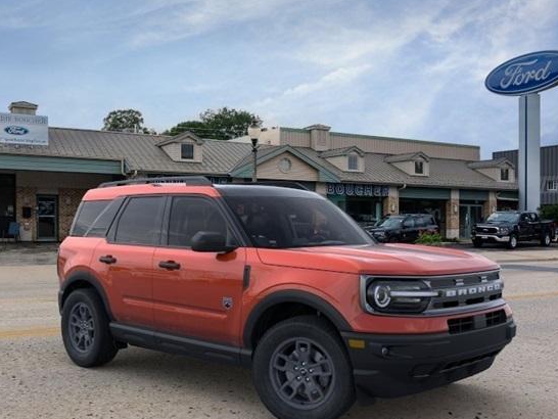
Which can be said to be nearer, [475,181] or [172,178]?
[172,178]

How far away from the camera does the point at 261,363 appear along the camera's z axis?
180 inches

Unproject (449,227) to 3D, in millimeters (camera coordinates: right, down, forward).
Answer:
(11049, 1167, 40509)

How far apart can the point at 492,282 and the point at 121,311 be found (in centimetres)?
326

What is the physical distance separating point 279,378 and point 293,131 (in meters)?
37.1

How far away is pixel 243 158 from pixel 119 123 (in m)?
44.1

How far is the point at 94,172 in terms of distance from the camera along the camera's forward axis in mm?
28239

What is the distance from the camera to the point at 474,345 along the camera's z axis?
4402mm

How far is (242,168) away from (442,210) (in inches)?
621

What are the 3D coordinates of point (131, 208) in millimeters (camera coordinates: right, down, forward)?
(-1455, -5, 6044)

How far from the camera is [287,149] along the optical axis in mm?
33979

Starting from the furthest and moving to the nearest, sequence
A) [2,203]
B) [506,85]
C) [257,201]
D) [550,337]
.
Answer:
1. [506,85]
2. [2,203]
3. [550,337]
4. [257,201]

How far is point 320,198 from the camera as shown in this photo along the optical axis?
19.7 ft

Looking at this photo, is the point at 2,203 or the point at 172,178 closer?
the point at 172,178

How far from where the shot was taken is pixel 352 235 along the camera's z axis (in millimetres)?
5586

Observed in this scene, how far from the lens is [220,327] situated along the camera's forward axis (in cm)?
485

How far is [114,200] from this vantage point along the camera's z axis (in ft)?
20.7

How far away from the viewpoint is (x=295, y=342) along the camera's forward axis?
4.48 m

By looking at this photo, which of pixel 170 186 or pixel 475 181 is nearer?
pixel 170 186

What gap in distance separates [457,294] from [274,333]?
1.34 m

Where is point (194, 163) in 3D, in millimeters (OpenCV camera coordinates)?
(-4382, -2415, 32026)

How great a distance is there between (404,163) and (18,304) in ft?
109

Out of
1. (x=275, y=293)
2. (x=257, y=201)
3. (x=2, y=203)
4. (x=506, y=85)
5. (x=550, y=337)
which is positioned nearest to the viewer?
(x=275, y=293)
